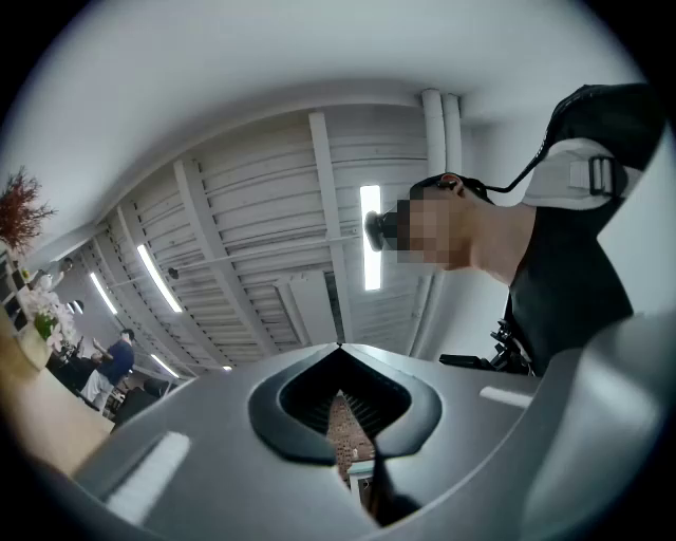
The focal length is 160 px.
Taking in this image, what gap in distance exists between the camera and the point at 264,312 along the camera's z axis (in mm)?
2811

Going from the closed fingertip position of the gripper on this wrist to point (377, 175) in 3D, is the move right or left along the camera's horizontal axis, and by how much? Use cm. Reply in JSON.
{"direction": "right", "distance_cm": 52.1}

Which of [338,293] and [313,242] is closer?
[313,242]

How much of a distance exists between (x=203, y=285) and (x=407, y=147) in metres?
3.932

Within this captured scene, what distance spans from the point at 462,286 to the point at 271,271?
9.866 feet

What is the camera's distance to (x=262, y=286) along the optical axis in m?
2.529

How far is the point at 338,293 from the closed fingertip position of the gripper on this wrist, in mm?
2253

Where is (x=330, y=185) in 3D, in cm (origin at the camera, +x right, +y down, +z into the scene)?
(-6.9, -92.1, 163.4)

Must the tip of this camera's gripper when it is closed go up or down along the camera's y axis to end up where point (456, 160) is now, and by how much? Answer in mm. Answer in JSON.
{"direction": "up", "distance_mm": 1208}

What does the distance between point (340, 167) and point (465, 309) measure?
2789 mm

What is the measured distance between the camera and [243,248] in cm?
217.6

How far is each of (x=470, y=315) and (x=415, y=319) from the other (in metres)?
0.903

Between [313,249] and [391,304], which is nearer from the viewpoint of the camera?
[313,249]

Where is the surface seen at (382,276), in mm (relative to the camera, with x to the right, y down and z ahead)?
(769, 123, 2572)

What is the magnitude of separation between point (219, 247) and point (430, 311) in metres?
3.400

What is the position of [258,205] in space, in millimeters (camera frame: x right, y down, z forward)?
(-1035, -843, 1908)

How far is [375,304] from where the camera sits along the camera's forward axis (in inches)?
113.20

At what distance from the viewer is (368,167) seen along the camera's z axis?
178.4cm

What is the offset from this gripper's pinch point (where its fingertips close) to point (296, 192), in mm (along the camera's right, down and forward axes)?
(-517, -1022, 1769)

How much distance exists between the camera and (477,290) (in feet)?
5.937

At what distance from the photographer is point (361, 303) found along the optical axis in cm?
283.7

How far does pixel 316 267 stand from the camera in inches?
95.26

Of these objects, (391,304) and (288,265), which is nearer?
(288,265)

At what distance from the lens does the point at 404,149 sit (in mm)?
1680

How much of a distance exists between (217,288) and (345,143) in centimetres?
307.4
